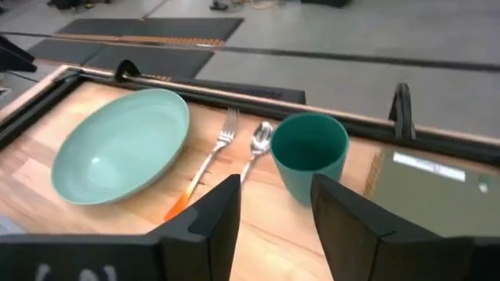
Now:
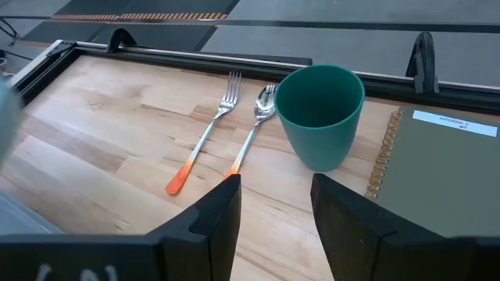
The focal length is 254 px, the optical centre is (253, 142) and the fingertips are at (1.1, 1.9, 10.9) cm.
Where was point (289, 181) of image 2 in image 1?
[281, 216]
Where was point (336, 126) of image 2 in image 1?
[323, 170]
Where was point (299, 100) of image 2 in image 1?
[291, 145]
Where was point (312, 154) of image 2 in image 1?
[303, 192]
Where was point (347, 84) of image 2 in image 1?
[333, 133]
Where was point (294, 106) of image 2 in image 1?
[286, 151]
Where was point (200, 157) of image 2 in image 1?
[198, 188]
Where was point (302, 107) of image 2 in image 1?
[294, 152]
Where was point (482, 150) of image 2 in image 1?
[451, 192]
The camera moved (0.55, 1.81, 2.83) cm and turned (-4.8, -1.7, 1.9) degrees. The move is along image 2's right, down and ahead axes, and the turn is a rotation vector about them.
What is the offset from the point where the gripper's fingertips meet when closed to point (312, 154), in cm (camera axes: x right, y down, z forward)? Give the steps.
Match in image 1: (303, 192)
Lens distortion: small
Without the rotation = (303, 192) rotated by (4.8, 1.7, -1.9) degrees = (311, 169)
Parallax in y = 169 - 154 = 15 px
Pixels from centre = 169 - 142 = 27 px
Depth = (focal length * move down - pixels from centre * move ahead) / parallax = (254 * 1.81 - 27 * 2.83) / 15 = (459.74 - 76.41) / 15 = 383.33 / 15 = 25.6 cm
Right of the camera = (x - centre x) * depth / focal length = (312 - 253) * 25.6 / 254 = 5.9 cm
Down from the camera = (y - centre y) * depth / focal length = (154 - 142) * 25.6 / 254 = 1.2 cm
Offset = (right, down, depth) - fingertips = (5.9, 1.2, 25.6) - (1.1, 1.9, 10.9) = (4.8, -0.7, 14.7) cm
Would closing now pinch that exact spot? no
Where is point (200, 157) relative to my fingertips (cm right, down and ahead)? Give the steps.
Match in image 1: (198, 188)
Lens distortion: small
Without the rotation = (198, 188) rotated by (4.8, 1.7, -1.9) degrees = (208, 168)
Parallax in y = 168 - 157 = 11 px
Pixels from centre = 168 - 142 = 26 px
Depth = (focal length * move down - pixels from centre * move ahead) / parallax = (254 * 1.81 - 26 * 2.83) / 11 = (459.74 - 73.58) / 11 = 386.16 / 11 = 35.1 cm
Right of the camera = (x - centre x) * depth / focal length = (200 - 253) * 35.1 / 254 = -7.3 cm
Down from the camera = (y - centre y) * depth / focal length = (157 - 142) * 35.1 / 254 = 2.1 cm
Offset = (right, down, depth) - fingertips = (-7.3, 2.1, 35.1) - (1.1, 1.9, 10.9) = (-8.4, 0.2, 24.2) cm
Would closing now pinch that exact spot? no
